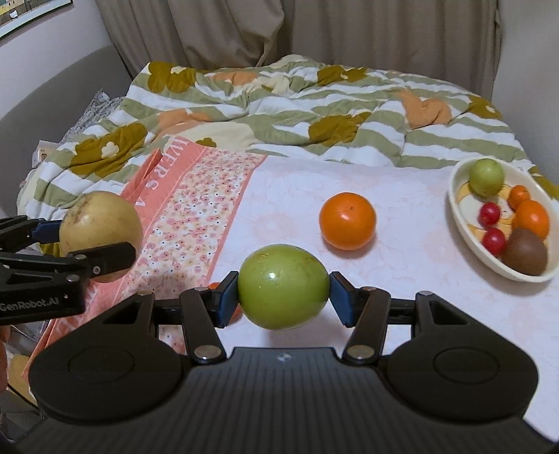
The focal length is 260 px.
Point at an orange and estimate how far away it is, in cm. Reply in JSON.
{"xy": [347, 221], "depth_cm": 23.9}
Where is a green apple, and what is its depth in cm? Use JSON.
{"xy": [282, 286], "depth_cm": 11.7}
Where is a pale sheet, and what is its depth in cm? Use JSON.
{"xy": [419, 244], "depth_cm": 25.6}
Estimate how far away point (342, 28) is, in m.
1.05
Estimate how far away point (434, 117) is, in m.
0.72
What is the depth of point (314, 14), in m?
0.99
